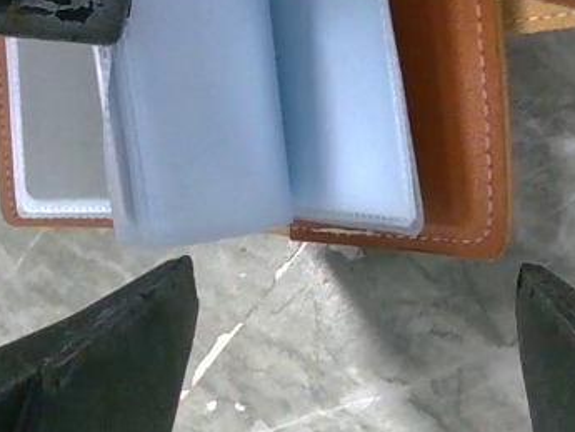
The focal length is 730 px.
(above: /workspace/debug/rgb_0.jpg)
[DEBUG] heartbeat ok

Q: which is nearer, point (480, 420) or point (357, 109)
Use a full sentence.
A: Measured from the camera, the closer of point (480, 420) and point (357, 109) is point (357, 109).
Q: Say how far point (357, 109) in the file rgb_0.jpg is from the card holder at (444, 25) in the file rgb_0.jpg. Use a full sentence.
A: The actual distance between point (357, 109) in the file rgb_0.jpg and the card holder at (444, 25) in the file rgb_0.jpg is close to 0.02 m.
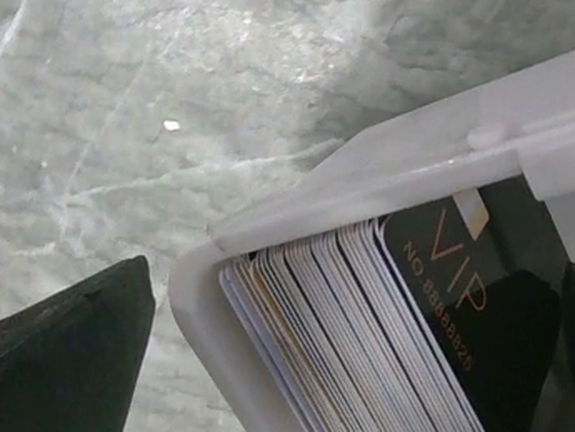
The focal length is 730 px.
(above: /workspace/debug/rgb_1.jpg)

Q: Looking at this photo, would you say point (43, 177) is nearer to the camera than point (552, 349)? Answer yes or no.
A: no
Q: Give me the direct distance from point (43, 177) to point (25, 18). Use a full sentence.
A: The vector from point (43, 177) to point (25, 18) has a length of 0.05 m.
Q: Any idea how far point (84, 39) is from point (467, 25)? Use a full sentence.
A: Measured in 3D, the distance from point (84, 39) to point (467, 25) is 0.10 m.
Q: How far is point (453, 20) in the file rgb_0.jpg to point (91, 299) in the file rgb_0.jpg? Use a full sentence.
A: The vector from point (453, 20) in the file rgb_0.jpg to point (91, 299) in the file rgb_0.jpg has a length of 0.14 m.
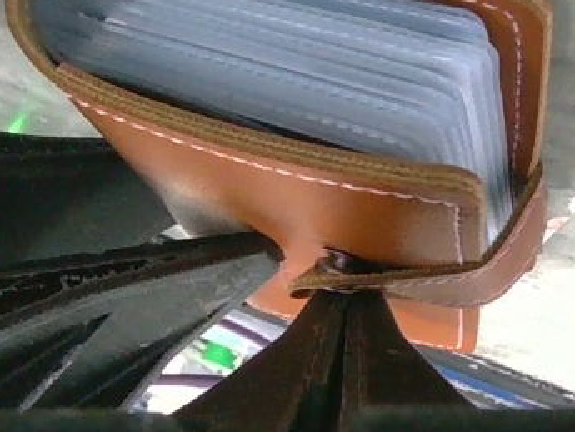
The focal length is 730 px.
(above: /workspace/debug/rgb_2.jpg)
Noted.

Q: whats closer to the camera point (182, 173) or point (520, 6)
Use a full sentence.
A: Of point (182, 173) and point (520, 6), the lower depth value goes to point (520, 6).
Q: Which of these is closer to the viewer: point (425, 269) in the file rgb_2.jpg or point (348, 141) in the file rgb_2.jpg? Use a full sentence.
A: Comparing point (425, 269) in the file rgb_2.jpg and point (348, 141) in the file rgb_2.jpg, the smaller distance from the camera belongs to point (348, 141) in the file rgb_2.jpg.
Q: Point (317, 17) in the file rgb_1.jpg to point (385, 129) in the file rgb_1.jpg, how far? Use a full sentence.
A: Point (317, 17) in the file rgb_1.jpg and point (385, 129) in the file rgb_1.jpg sit about 0.03 m from each other.
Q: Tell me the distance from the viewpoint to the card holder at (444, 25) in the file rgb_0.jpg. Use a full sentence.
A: The estimated depth of the card holder at (444, 25) in the file rgb_0.jpg from the camera is 0.13 m.
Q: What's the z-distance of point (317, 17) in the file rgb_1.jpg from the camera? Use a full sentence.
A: Judging by eye, point (317, 17) in the file rgb_1.jpg is 0.16 m from the camera.
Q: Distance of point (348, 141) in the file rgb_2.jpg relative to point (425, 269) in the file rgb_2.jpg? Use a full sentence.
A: Taking depth into account, point (425, 269) in the file rgb_2.jpg and point (348, 141) in the file rgb_2.jpg are 0.04 m apart.
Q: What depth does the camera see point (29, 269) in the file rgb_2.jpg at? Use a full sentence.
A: The picture puts point (29, 269) in the file rgb_2.jpg at a depth of 0.13 m.
